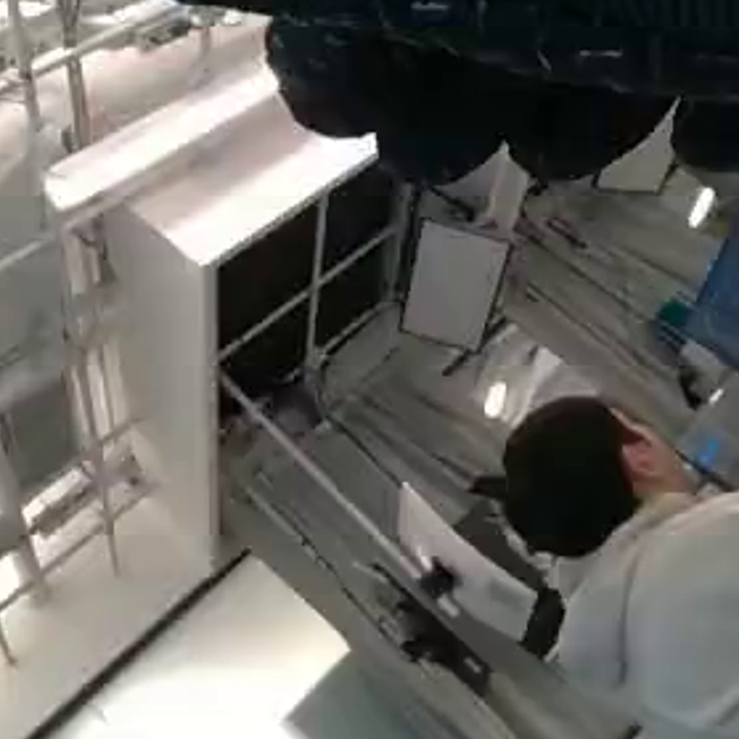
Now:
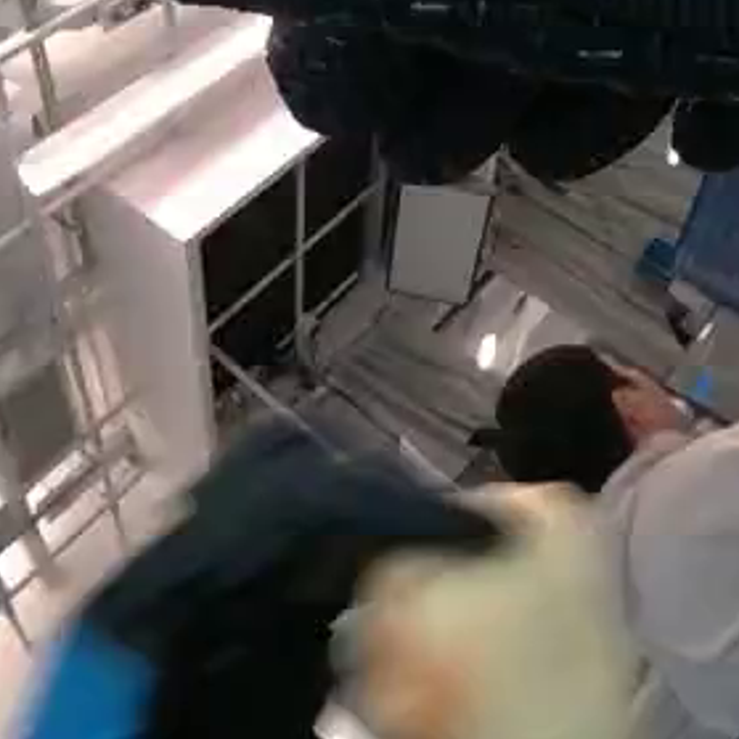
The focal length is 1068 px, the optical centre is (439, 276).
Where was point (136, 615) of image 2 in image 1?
moved
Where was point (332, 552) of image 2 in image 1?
moved
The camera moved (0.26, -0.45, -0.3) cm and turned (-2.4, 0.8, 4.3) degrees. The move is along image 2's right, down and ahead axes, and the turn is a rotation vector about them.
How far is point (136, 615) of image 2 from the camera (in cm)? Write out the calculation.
In image 1: it moved, so can't triangulate
Estimated depth ≈ 17.3 cm
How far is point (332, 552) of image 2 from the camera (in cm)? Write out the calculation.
In image 1: it moved, so can't triangulate
Estimated depth ≈ 18.3 cm
